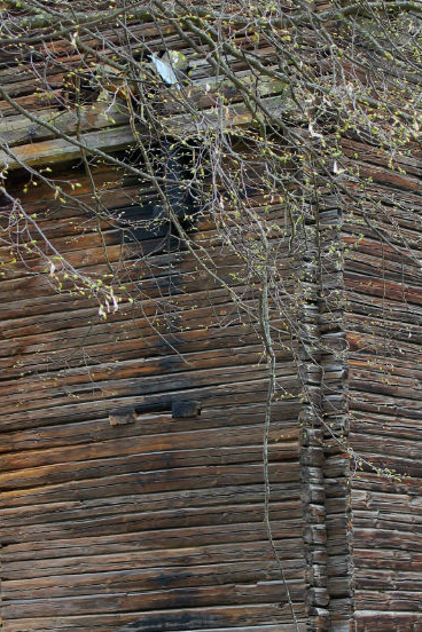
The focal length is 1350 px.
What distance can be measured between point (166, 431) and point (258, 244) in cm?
211

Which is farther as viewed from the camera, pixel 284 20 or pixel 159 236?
pixel 159 236

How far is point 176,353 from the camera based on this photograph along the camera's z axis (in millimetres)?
11161

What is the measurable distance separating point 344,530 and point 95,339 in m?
2.83

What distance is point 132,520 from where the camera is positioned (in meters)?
11.3

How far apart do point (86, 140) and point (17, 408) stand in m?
2.44

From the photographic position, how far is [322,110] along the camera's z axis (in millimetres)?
8411

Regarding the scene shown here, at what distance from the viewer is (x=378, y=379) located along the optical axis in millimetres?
11189

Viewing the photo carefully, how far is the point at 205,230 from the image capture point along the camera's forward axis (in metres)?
11.6

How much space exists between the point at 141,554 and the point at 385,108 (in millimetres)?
4280

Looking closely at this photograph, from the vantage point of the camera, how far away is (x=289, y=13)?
9169mm

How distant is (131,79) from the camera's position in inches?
300

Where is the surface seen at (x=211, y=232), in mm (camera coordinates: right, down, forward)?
(7, -710, 11594)

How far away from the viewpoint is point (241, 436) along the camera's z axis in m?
10.9

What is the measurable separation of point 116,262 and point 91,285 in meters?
4.53

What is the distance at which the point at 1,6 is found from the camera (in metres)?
10.9

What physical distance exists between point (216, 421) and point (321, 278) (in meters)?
1.47

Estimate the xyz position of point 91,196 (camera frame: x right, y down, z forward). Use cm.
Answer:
(-106, -106, 1210)

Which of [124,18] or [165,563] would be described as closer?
[124,18]

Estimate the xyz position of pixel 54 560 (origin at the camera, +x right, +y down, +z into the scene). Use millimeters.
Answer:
(-1347, 2109, 11574)
